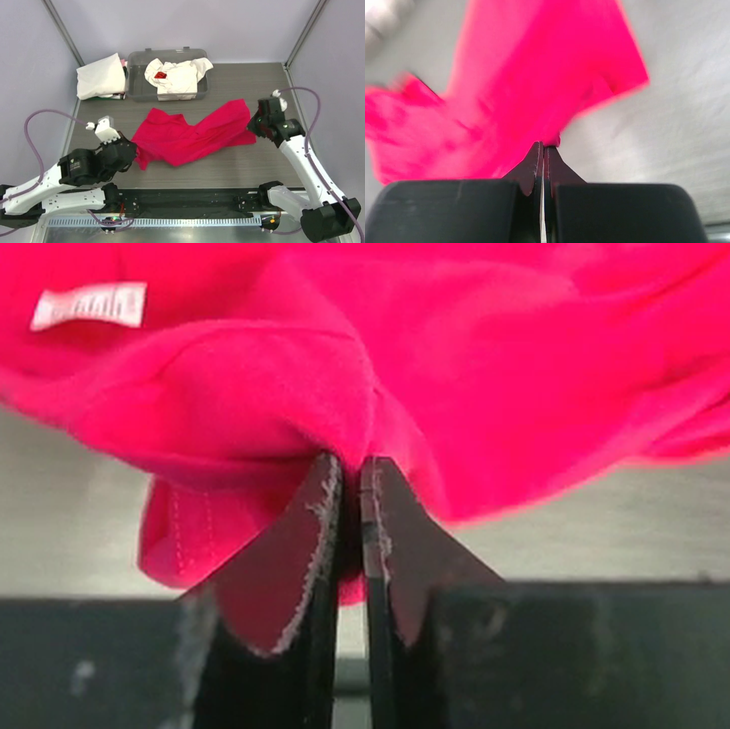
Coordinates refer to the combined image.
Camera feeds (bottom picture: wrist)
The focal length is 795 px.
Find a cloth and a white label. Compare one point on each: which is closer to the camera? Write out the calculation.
Cloth: at (394, 296), depth ~ 40.1 cm
White label: at (89, 308), depth ~ 33.1 cm
Comparison: 33.1 < 40.1
Closer to the camera: white label
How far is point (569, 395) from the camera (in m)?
0.448
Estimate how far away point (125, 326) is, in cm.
33.9
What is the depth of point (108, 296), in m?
0.337
